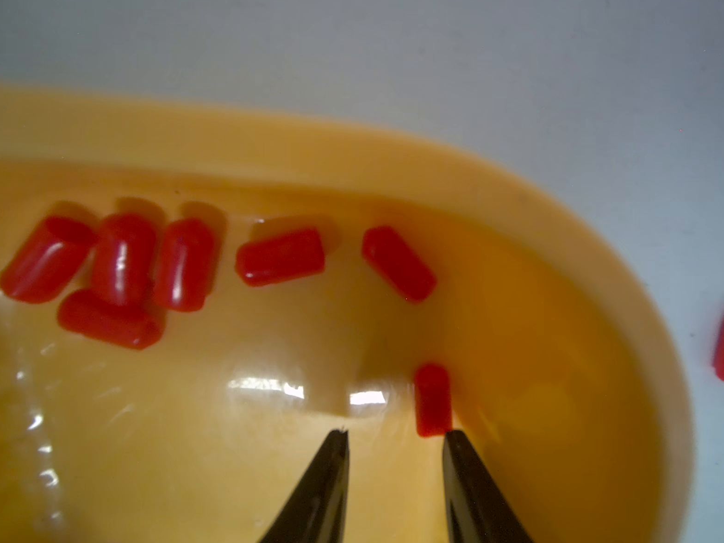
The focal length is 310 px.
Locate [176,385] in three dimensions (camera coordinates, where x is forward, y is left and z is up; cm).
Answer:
(10.7, 5.9, -3.4)

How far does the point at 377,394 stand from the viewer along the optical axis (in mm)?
109

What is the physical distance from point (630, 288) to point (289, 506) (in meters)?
0.119

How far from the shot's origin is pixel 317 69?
0.084 meters

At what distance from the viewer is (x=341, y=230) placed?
3.78 inches

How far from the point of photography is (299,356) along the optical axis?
104 millimetres

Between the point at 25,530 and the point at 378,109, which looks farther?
the point at 25,530

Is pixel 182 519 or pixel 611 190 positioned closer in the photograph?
pixel 611 190

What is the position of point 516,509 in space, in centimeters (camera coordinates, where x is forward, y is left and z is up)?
(11.7, -6.1, -8.7)

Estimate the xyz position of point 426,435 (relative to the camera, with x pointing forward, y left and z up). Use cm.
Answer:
(10.5, -2.2, -5.2)

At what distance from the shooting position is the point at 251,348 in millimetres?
104

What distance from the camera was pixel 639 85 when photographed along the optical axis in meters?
0.083

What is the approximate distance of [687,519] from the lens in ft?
0.410

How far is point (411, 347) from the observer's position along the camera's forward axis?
0.344 feet

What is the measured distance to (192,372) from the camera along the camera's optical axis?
0.347 ft

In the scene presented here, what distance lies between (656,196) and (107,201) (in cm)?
16.4

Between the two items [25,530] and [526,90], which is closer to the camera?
[526,90]

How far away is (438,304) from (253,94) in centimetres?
7.8

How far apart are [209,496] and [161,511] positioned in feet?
0.061

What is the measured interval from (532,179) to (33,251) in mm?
141

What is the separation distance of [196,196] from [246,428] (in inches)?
2.87
